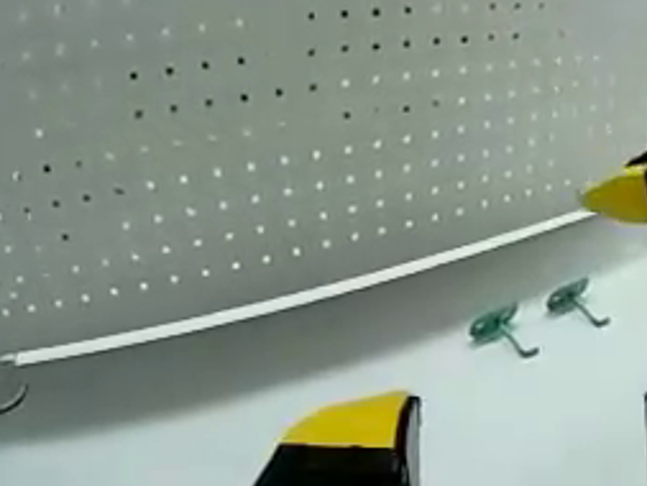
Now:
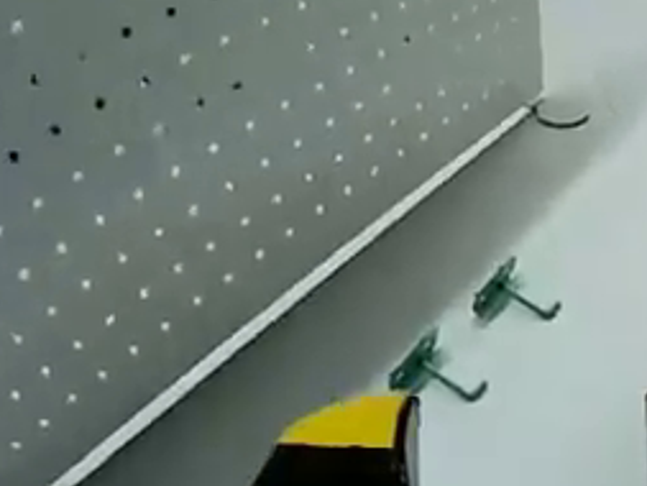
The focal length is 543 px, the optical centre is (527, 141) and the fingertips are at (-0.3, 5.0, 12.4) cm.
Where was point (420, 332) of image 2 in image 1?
[504, 303]
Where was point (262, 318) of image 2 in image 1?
[374, 276]
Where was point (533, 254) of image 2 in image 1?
[603, 286]
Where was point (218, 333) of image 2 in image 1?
[333, 274]
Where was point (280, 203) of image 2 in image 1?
[414, 200]
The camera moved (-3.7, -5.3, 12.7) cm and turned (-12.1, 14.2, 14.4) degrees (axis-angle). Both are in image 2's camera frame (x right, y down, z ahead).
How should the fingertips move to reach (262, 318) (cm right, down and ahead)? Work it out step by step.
In image 1: (374, 276)
Lens distortion: too large to triangulate
Estimated depth ≈ 30.2 cm
Right of the camera ≈ -16.9 cm
Down from the camera ≈ 11.3 cm
From the fingertips = (right, down, depth) - fingertips = (-16.9, 11.3, 30.2) - (-0.3, 5.0, 12.4) = (-16.6, 6.3, 17.8) cm
Between the fingers? no
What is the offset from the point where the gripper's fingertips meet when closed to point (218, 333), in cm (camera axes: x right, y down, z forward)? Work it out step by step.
In image 1: (333, 274)
Lens distortion: too large to triangulate
Estimated depth ≈ 27.6 cm
Right of the camera ≈ -18.8 cm
Down from the camera ≈ 11.7 cm
From the fingertips = (right, down, depth) - fingertips = (-18.8, 11.7, 27.6) - (-0.3, 5.0, 12.4) = (-18.5, 6.7, 15.2) cm
Between the fingers? no
